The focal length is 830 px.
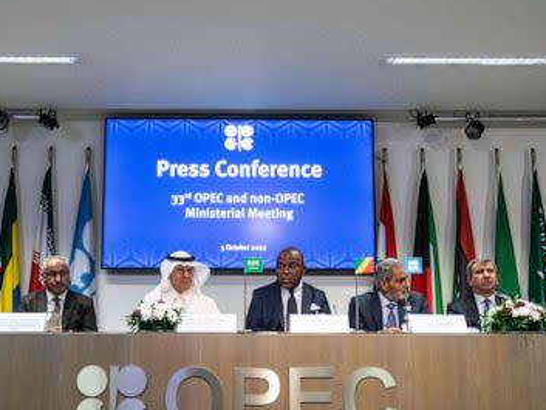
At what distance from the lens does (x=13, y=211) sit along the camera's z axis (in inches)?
262

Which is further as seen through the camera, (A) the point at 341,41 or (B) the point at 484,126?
(B) the point at 484,126

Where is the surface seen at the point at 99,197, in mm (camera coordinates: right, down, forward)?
(-1424, -64, 6807)

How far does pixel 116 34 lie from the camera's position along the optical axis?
207 inches

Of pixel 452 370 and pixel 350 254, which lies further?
pixel 350 254

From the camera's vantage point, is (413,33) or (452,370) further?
(413,33)

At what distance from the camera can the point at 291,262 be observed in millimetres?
5115

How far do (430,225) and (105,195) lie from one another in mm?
2619

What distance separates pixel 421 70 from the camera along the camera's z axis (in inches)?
234

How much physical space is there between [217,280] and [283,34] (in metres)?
2.24

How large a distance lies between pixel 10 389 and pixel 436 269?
4133 millimetres

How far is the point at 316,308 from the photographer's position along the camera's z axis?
5.22 m

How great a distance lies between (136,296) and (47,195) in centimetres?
109

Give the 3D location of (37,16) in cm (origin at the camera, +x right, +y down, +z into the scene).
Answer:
(-141, -113, 498)

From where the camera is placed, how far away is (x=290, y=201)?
263 inches

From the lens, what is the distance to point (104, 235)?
6.58m

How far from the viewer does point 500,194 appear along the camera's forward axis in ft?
22.5

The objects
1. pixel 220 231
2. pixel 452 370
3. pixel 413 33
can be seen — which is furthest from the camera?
pixel 220 231

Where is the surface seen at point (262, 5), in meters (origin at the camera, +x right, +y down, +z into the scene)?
(-0.06, -1.16, 4.86)

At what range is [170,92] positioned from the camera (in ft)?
20.8

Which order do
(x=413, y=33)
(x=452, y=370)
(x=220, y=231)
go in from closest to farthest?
(x=452, y=370)
(x=413, y=33)
(x=220, y=231)

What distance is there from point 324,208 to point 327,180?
23cm

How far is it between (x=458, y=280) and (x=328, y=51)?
89.2 inches
